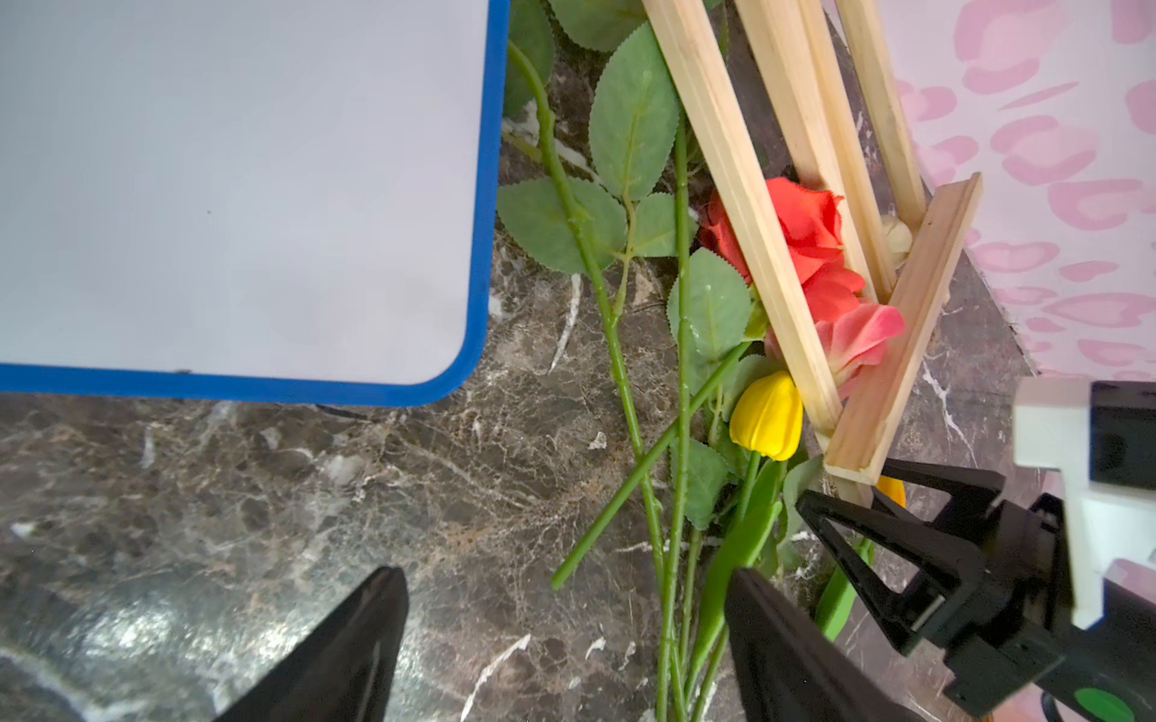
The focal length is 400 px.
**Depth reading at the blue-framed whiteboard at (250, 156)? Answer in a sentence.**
It's roughly 9.6 cm from the lens.

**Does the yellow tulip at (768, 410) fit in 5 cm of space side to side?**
Yes.

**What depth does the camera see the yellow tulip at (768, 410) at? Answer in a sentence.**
It's roughly 20.9 cm from the lens.

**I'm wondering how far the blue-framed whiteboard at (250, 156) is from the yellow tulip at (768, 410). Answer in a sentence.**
I get 22.3 cm.

